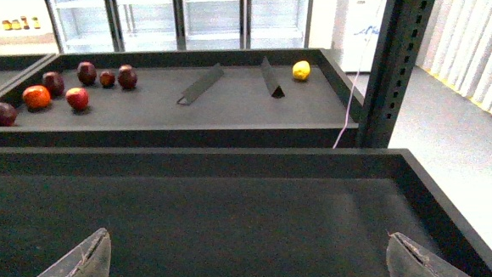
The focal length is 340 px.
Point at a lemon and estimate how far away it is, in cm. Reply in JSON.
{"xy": [301, 70], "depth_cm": 133.5}
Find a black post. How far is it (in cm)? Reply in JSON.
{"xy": [394, 54], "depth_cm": 68.0}
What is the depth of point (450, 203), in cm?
62.8
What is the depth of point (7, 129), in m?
0.913
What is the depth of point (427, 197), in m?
0.664
